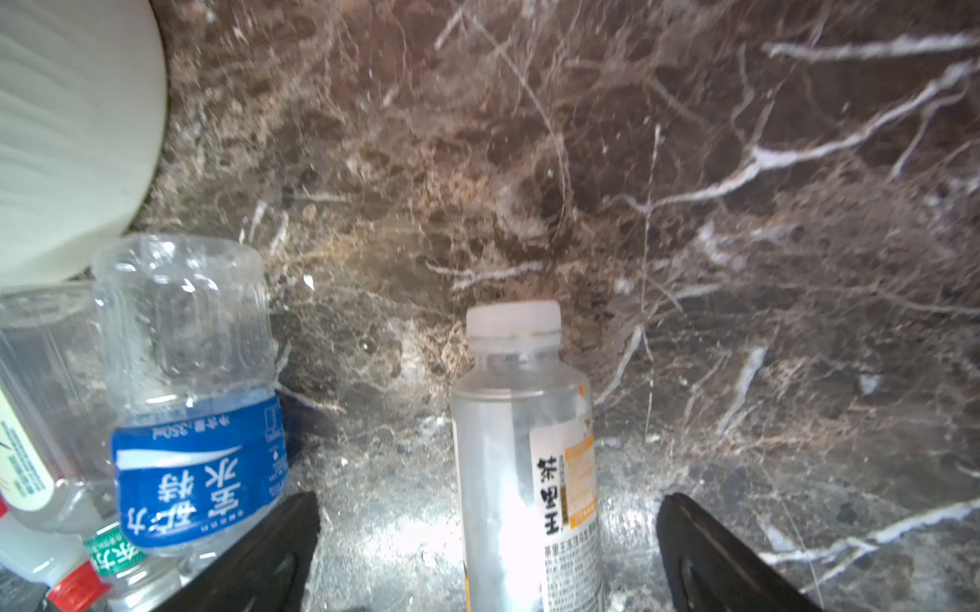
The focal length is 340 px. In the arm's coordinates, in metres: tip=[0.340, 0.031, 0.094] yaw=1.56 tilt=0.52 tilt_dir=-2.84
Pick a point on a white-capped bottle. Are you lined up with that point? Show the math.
White-capped bottle: pixel (522, 404)
Going straight down, the gripper lands at: (502, 465)
Offset right in the picture ≈ 0.008 m
Offset up in the picture ≈ 0.021 m
Picture right, in the arm's axes = (cos(yaw), sin(yaw)) = (cos(1.56), sin(1.56)) = (0.011, 1.000)
Picture up, in the arm's axes = (-sin(yaw), cos(yaw)) = (-1.000, 0.011)
Move = offset right × picture right + offset up × picture up = 0.008 × (0.011, 1.000) + 0.021 × (-1.000, 0.011) = (-0.021, 0.008) m
Goal = tip + move = (0.340, 0.031) + (-0.021, 0.008) = (0.319, 0.039) m
Distance to move = √((-0.021)² + 0.008²) = 0.022 m
Lined up (within 0.02 m)? 0.022 ≥ 0.02, so no
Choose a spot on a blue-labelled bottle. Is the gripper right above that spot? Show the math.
Blue-labelled bottle: pixel (189, 345)
Going straight down, the gripper lands at: (502, 465)
Offset right in the picture ≈ -0.135 m
Offset up in the picture ≈ 0.039 m
Picture right, in the arm's axes = (cos(yaw), sin(yaw)) = (cos(1.56), sin(1.56)) = (0.011, 1.000)
Picture up, in the arm's axes = (-sin(yaw), cos(yaw)) = (-1.000, 0.011)
Move = offset right × picture right + offset up × picture up = -0.135 × (0.011, 1.000) + 0.039 × (-1.000, 0.011) = (-0.040, -0.135) m
Goal = tip + move = (0.340, 0.031) + (-0.040, -0.135) = (0.300, -0.104) m
Distance to move = √((-0.040)² + (-0.135)²) = 0.141 m
Lined up (within 0.02 m)? 0.141 ≥ 0.02, so no
